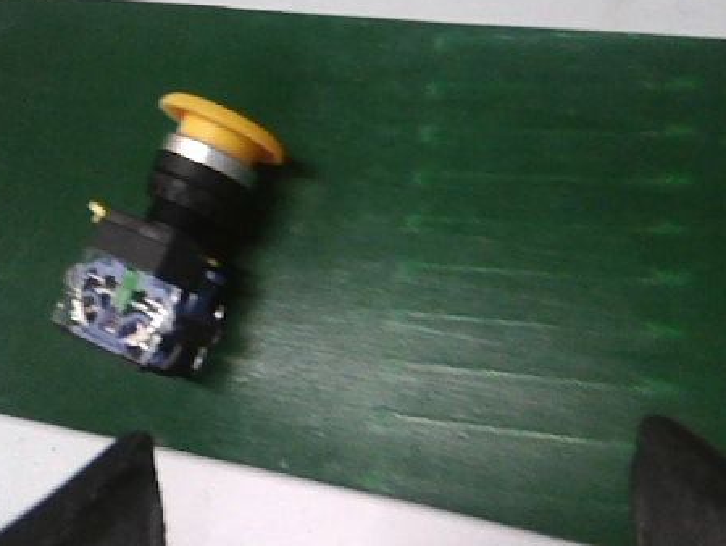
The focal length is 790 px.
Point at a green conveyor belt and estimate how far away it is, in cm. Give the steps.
Location: (533, 239)
Endpoints: (382, 491), (410, 22)
Size in pixels = √((410 − 382)² + (491 − 22)²) = 470 px
Real size ≈ 14.8 cm
Depth = focal length × real size / size in pixels = 790 × 14.8 / 470 = 24.9 cm
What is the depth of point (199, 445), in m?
0.237
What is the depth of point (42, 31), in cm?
29.3
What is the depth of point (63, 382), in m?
0.251
